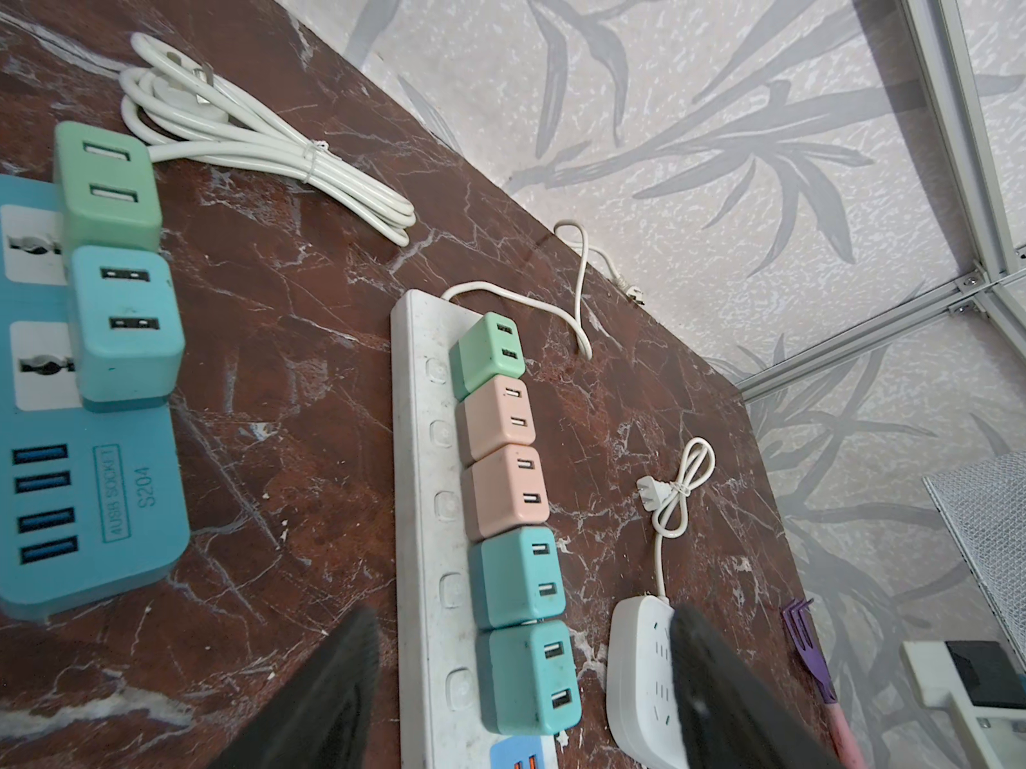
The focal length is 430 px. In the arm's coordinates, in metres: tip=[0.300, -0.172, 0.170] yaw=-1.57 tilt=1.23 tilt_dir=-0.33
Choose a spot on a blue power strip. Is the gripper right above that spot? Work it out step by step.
Blue power strip: at (87, 516)
Going straight down, the gripper lands at: (269, 684)
Offset right in the image ≈ -0.083 m
Offset up in the image ≈ 0.041 m
Image right, in the arm's axes = (cos(yaw), sin(yaw)) = (cos(-1.57), sin(-1.57)) = (0.001, -1.000)
Image up, in the arm's axes = (-sin(yaw), cos(yaw)) = (1.000, 0.001)
Move = offset right · image right + offset up · image up = -0.083 · (0.001, -1.000) + 0.041 · (1.000, 0.001) = (0.041, 0.083) m
Target = tip + move = (0.300, -0.172) + (0.041, 0.083) = (0.341, -0.089) m
Distance to move = √(0.041² + 0.083²) = 0.093 m
Lined up (within 0.02 m)? 0.093 ≥ 0.02, so no
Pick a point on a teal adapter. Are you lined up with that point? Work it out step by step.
Teal adapter: at (516, 569)
Going straight down, the gripper lands at: (269, 684)
Offset right in the image ≈ 0.080 m
Offset up in the image ≈ 0.044 m
Image right, in the arm's axes = (cos(yaw), sin(yaw)) = (cos(-1.57), sin(-1.57)) = (0.001, -1.000)
Image up, in the arm's axes = (-sin(yaw), cos(yaw)) = (1.000, 0.001)
Move = offset right · image right + offset up · image up = 0.080 · (0.001, -1.000) + 0.044 · (1.000, 0.001) = (0.044, -0.080) m
Target = tip + move = (0.300, -0.172) + (0.044, -0.080) = (0.344, -0.252) m
Distance to move = √(0.044² + (-0.080)²) = 0.091 m
Lined up (within 0.02 m)? 0.091 ≥ 0.02, so no
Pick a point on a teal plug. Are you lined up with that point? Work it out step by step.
Teal plug: at (125, 328)
Going straight down, the gripper lands at: (269, 684)
Offset right in the image ≈ -0.097 m
Offset up in the image ≈ 0.087 m
Image right, in the arm's axes = (cos(yaw), sin(yaw)) = (cos(-1.57), sin(-1.57)) = (0.001, -1.000)
Image up, in the arm's axes = (-sin(yaw), cos(yaw)) = (1.000, 0.001)
Move = offset right · image right + offset up · image up = -0.097 · (0.001, -1.000) + 0.087 · (1.000, 0.001) = (0.087, 0.097) m
Target = tip + move = (0.300, -0.172) + (0.087, 0.097) = (0.387, -0.075) m
Distance to move = √(0.087² + 0.097²) = 0.130 m
Lined up (within 0.02 m)? 0.130 ≥ 0.02, so no
